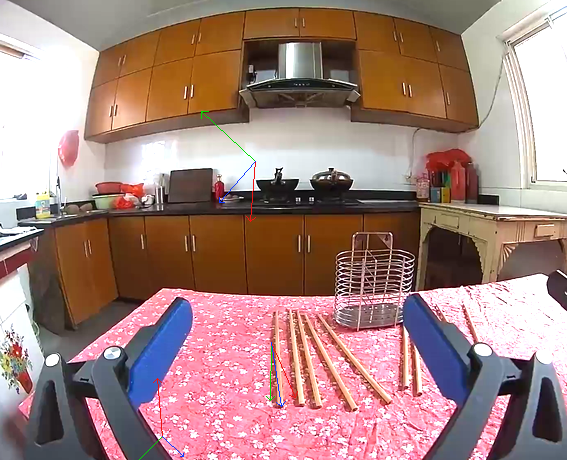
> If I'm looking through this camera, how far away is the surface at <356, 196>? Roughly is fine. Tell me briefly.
I'd estimate 2.1 meters.
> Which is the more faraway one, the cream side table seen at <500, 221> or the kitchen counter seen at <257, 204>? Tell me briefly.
The kitchen counter is more distant.
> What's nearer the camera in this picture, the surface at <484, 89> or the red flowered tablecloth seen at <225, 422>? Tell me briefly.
The red flowered tablecloth seen at <225, 422>.
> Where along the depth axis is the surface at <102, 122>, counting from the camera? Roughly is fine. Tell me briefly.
1.7 meters or so.
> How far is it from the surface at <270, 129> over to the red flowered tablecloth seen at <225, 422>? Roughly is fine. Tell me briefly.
The distance is about 2.1 meters.
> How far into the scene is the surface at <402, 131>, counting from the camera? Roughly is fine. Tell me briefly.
I'd estimate 2.0 meters.
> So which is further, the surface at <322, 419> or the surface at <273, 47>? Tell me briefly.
It would be the surface at <273, 47>.
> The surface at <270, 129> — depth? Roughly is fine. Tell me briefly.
About 2.0 meters.
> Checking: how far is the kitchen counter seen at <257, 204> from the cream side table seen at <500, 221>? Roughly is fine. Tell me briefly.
approx 1.4 meters
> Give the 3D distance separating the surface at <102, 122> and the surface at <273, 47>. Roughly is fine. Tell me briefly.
It's about 1.7 meters.
